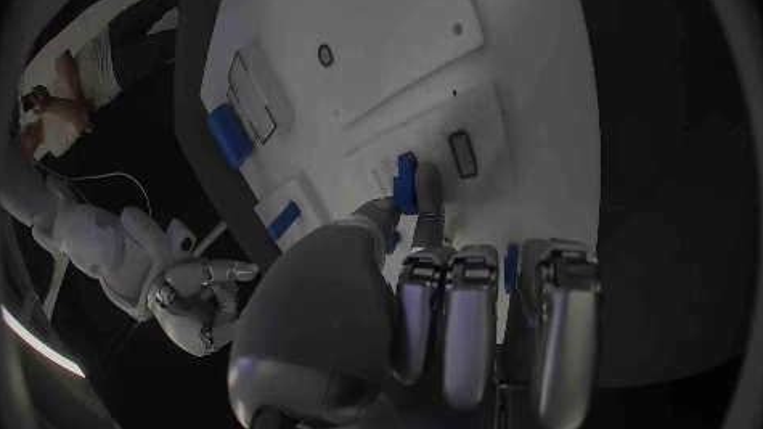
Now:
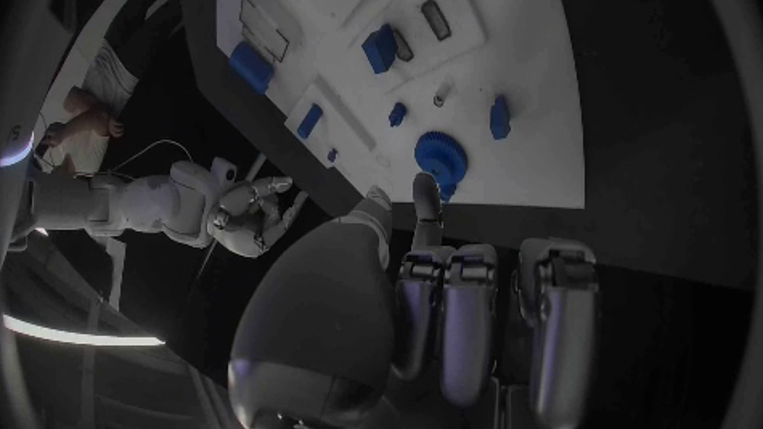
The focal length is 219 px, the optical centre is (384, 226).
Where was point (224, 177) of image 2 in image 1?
[179, 245]
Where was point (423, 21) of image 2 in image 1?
[446, 151]
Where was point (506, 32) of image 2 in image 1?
[535, 181]
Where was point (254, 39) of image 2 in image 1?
[239, 106]
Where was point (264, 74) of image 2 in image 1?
[241, 149]
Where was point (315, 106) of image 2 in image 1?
[293, 205]
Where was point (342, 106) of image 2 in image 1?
[325, 215]
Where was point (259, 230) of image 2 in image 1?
[209, 323]
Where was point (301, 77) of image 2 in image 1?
[282, 168]
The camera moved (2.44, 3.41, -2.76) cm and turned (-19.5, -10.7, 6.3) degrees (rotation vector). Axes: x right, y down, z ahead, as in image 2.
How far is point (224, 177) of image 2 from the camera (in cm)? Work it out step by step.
Match in image 1: (179, 245)
Lens distortion: too large to triangulate
Estimated depth ≈ 29.3 cm
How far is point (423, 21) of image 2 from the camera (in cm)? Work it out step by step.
Match in image 1: (446, 151)
Lens distortion: too large to triangulate
Estimated depth ≈ 12.2 cm
